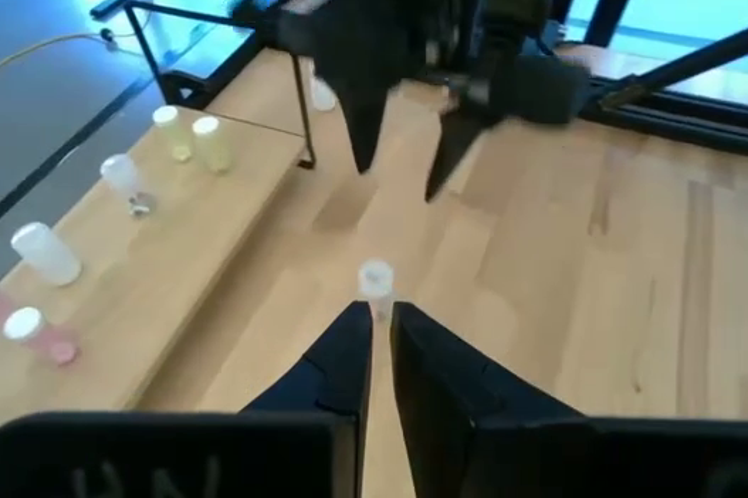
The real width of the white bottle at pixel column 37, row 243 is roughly 3cm.
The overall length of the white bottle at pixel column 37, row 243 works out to 6cm.
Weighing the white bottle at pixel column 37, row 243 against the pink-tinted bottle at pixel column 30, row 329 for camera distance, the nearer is the pink-tinted bottle.
